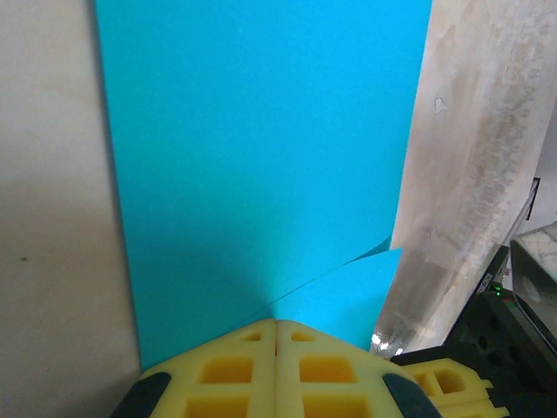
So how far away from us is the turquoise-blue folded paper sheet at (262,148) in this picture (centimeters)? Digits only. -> 7.7
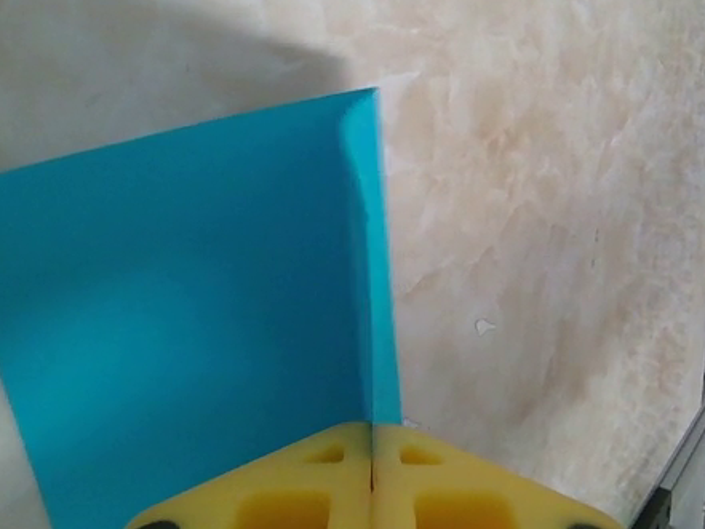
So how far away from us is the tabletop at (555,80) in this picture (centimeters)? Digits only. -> 25.9
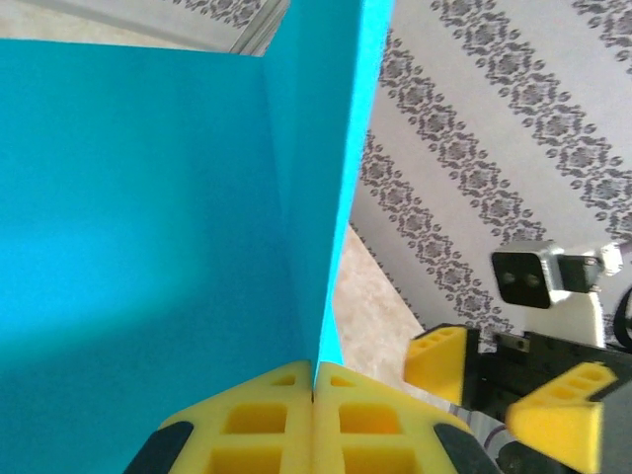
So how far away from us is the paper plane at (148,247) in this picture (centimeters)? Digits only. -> 12.7
